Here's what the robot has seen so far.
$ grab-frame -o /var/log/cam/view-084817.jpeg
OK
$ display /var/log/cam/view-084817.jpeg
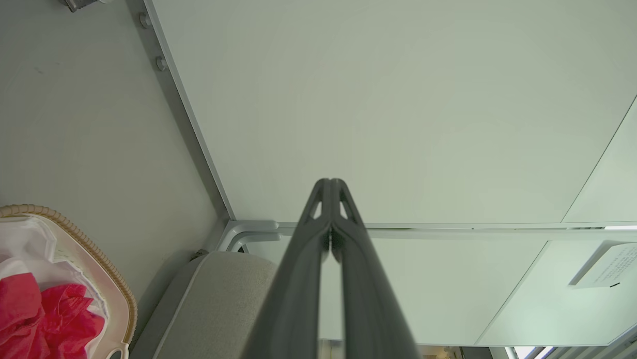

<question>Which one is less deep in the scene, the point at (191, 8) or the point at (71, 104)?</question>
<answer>The closer one is the point at (71, 104).</answer>
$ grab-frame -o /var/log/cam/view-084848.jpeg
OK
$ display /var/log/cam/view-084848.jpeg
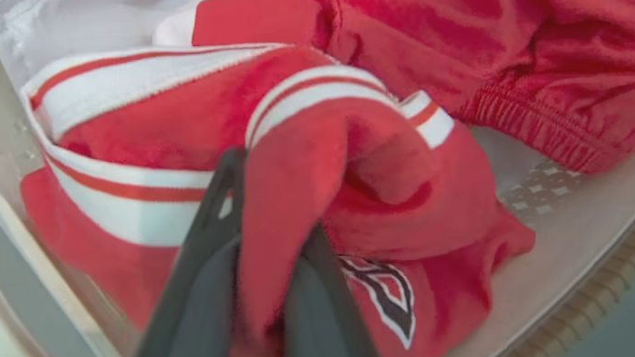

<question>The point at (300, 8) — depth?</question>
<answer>I'd estimate 0.197 m.</answer>
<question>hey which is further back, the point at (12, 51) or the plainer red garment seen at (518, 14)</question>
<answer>the plainer red garment seen at (518, 14)</answer>
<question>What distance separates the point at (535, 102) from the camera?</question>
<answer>Close to 0.211 m.</answer>
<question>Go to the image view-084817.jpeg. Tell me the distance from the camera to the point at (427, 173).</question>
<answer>It's roughly 0.742 m from the lens.</answer>
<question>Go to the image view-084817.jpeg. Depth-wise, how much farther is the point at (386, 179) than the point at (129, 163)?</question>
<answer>It's 0.161 m farther away.</answer>
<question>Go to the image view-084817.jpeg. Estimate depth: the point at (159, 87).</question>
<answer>Its depth is about 0.733 m.</answer>
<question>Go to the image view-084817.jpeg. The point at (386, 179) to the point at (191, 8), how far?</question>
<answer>Around 0.665 m.</answer>
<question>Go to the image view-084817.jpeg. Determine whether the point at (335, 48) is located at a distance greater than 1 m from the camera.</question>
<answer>No</answer>
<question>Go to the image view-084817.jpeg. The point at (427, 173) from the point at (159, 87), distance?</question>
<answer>I get 0.824 m.</answer>
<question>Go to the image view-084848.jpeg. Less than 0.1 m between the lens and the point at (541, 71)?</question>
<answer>No</answer>
